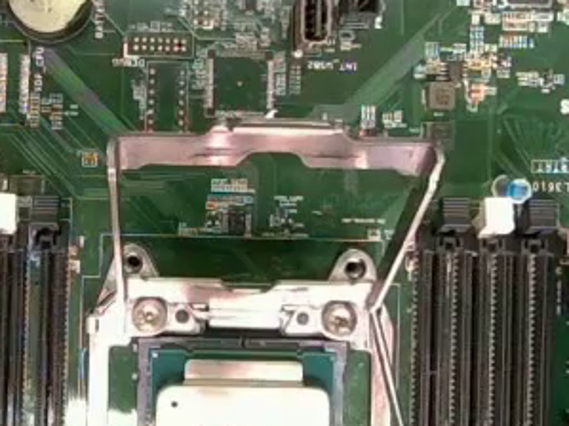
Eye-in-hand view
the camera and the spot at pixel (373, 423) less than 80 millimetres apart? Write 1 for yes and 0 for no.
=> 0
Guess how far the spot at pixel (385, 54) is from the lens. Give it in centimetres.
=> Depth: 19.5 centimetres.
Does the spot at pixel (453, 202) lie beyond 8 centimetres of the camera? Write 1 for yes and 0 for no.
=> 1
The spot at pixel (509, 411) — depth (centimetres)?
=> 19.8 centimetres or so.
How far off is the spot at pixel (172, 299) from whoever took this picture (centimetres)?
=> It's about 18.3 centimetres away.
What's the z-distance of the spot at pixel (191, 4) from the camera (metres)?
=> 0.187 metres.
